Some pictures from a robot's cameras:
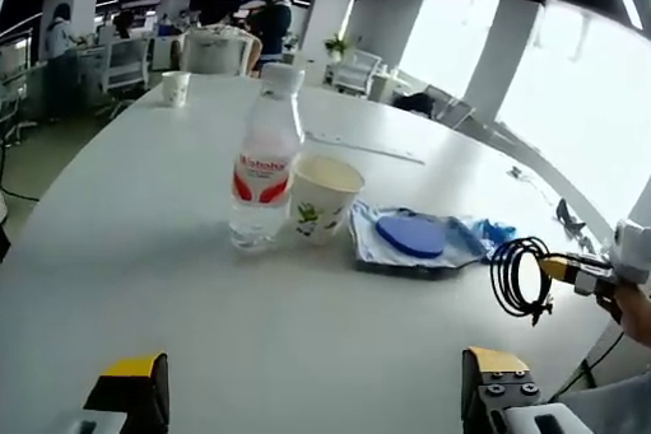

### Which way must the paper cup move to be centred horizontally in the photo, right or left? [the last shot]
right

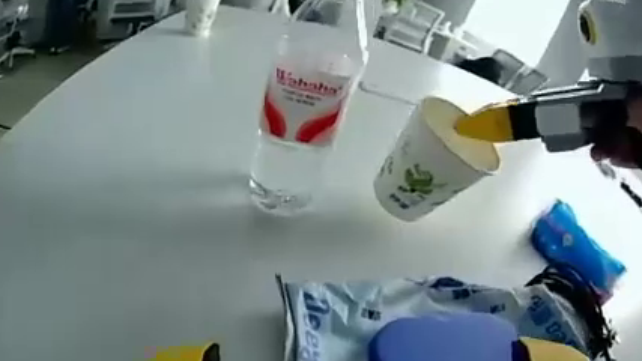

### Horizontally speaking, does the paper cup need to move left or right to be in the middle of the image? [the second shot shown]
left

